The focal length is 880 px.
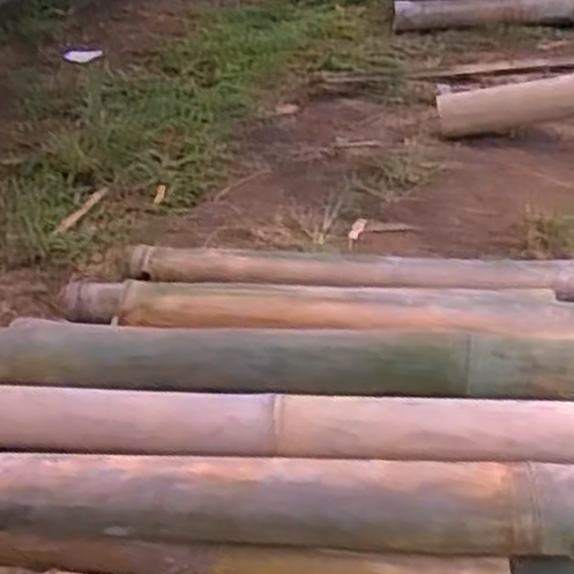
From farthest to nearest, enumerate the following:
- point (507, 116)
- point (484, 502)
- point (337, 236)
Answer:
point (507, 116) → point (337, 236) → point (484, 502)

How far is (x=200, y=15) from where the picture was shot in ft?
7.444

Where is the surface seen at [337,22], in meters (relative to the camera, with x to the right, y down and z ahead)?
(0.127, -0.657, 2.153)

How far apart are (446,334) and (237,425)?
0.200 meters

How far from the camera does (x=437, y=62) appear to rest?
194.3cm

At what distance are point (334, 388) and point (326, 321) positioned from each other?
0.778 ft

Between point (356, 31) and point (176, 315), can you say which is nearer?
point (176, 315)

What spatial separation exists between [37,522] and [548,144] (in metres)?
1.227

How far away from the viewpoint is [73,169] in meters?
1.627

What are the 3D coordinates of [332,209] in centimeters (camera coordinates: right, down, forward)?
(7.6, -13.1, 147.9)

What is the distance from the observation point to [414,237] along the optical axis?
1.430 metres

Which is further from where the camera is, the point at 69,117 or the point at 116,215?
the point at 69,117

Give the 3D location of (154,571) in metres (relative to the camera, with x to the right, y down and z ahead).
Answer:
(-0.113, 0.241, 0.764)

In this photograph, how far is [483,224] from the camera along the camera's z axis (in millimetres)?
1466

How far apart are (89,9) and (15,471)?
1.892 m

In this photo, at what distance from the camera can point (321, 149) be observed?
167.9 cm

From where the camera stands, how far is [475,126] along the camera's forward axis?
163.3 centimetres

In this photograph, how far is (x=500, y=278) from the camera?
4.120ft

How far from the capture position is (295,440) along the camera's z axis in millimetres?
768

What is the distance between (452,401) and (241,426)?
18.3 centimetres

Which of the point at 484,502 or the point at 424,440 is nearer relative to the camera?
the point at 484,502

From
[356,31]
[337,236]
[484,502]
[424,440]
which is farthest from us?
[356,31]

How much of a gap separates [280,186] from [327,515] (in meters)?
0.930
